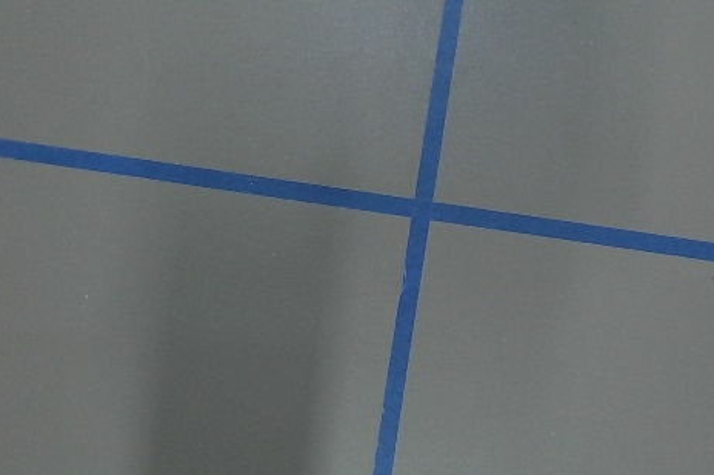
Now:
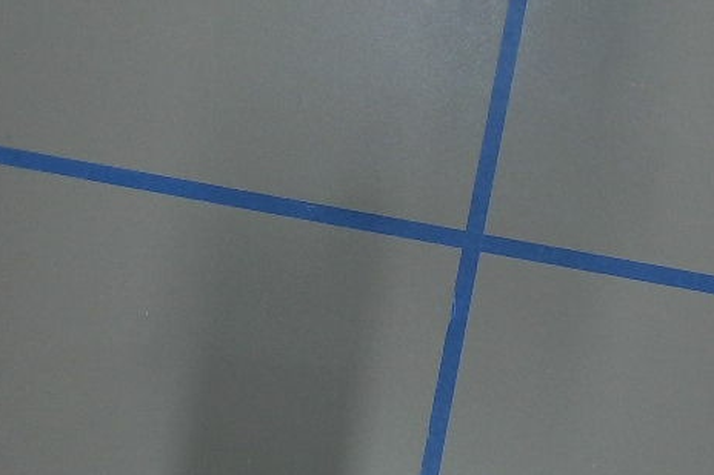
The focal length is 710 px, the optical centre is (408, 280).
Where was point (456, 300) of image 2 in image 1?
[407, 271]
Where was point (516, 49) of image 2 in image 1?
[460, 9]
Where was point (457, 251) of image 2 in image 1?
[407, 220]
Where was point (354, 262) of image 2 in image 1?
[301, 235]
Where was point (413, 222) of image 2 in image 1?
[359, 192]
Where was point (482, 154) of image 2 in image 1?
[429, 119]
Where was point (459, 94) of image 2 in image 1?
[403, 57]
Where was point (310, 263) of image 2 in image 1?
[254, 238]
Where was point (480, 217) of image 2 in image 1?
[429, 184]
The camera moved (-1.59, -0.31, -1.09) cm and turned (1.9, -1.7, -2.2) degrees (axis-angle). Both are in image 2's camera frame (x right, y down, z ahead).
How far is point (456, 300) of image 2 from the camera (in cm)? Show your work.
In image 1: (407, 271)
Lens distortion: small
With the camera's turn undone = (407, 271) rotated by (-1.9, 1.7, 2.2) degrees = (428, 295)
Disparity in x = 428 − 456 = -28 px
Pixels from centre = 428 − 408 = 20 px
Depth = (focal length × move right − pixels from centre × move ahead) ÷ disparity = (710 × (-1.59) − 20 × (-1.09)) ÷ (-28) = (-1128.9 − (-21.8)) ÷ (-28) = -1107.1 ÷ (-28) = 39.5 cm
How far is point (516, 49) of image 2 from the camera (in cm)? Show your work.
In image 1: (460, 9)
Lens distortion: small
With the camera's turn undone = (460, 9) rotated by (-1.9, 1.7, 2.2) degrees = (490, 37)
Disparity in x = 490 − 516 = -26 px
Pixels from centre = 490 − 408 = 82 px
Depth = (focal length × move right − pixels from centre × move ahead) ÷ disparity = (710 × (-1.59) − 82 × (-1.09)) ÷ (-26) = (-1128.9 − (-89.38)) ÷ (-26) = -1039.52 ÷ (-26) = 40.0 cm
